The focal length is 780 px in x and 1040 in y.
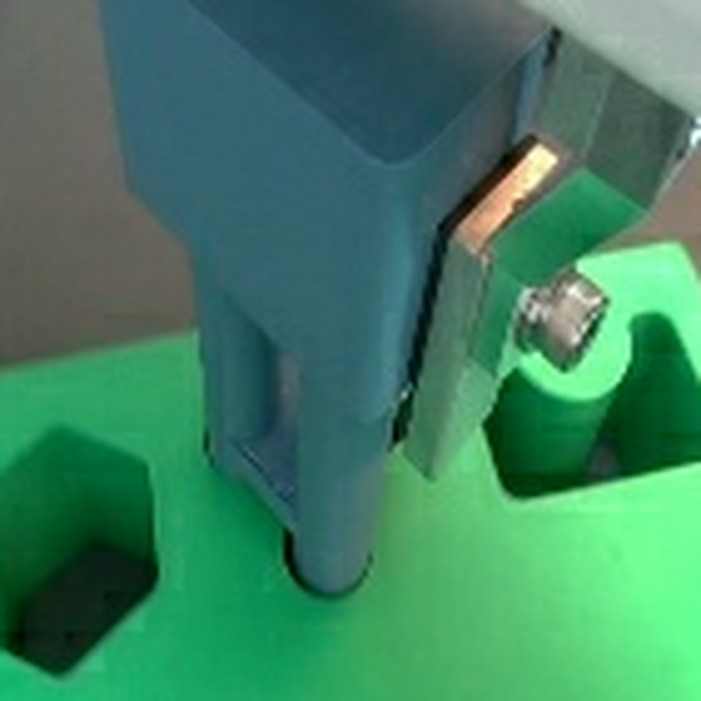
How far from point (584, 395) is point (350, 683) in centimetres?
8.9

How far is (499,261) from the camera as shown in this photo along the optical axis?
0.10m

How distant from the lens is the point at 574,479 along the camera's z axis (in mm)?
248

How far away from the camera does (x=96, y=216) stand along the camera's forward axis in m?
0.31

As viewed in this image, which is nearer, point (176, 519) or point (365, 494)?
point (365, 494)

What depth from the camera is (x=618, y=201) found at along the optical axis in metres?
0.11

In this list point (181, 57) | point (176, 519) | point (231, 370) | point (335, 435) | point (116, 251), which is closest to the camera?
point (181, 57)

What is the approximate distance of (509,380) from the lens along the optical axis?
0.23 m

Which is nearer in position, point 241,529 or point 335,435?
point 335,435

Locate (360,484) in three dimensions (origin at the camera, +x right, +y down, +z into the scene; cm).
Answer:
(0.2, 2.0, 15.3)

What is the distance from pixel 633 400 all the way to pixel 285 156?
18.0 centimetres

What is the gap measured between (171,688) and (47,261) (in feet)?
0.55

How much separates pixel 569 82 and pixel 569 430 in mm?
135

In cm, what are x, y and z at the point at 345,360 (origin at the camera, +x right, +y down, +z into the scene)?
(-0.1, 0.1, 11.9)

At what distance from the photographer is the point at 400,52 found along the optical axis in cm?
10.0

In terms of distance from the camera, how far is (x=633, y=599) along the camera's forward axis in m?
0.19

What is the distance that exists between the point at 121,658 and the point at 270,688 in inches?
1.39

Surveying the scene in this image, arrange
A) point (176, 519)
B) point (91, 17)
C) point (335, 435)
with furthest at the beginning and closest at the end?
point (91, 17) → point (176, 519) → point (335, 435)

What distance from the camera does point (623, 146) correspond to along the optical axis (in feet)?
0.33

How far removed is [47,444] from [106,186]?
13.3 centimetres

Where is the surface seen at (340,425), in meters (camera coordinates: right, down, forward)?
(-0.002, 0.010, 0.139)

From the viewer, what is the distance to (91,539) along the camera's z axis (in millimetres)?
232

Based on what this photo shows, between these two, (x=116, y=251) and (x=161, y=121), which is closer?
(x=161, y=121)
